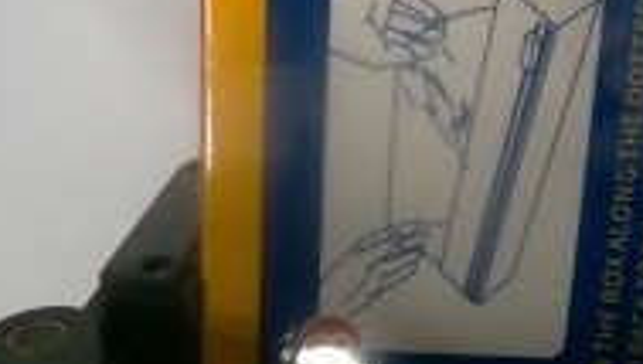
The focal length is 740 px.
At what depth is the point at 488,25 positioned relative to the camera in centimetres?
6.2

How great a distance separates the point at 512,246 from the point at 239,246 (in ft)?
0.082

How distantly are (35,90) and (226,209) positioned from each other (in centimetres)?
7.7

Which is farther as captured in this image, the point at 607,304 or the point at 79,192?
the point at 79,192

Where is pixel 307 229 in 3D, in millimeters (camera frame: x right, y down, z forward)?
(-1, 4, 68)

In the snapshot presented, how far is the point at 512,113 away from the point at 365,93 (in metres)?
0.013

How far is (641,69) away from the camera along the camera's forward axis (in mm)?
61

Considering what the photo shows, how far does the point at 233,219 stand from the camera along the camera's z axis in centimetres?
6.9

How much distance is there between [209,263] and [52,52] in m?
0.075

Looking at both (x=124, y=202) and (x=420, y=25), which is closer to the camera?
(x=420, y=25)

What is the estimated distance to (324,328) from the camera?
0.229 feet

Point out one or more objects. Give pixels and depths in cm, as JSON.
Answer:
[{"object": "box", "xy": [529, 154], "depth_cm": 6.4}]

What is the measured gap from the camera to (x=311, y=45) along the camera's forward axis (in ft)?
0.209

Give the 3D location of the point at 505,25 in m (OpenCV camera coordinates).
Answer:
(0.016, -0.013, 0.062)

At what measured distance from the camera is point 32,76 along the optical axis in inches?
5.15

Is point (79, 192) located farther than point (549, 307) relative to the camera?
Yes

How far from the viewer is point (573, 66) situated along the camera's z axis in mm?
62

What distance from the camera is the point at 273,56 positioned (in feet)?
0.212
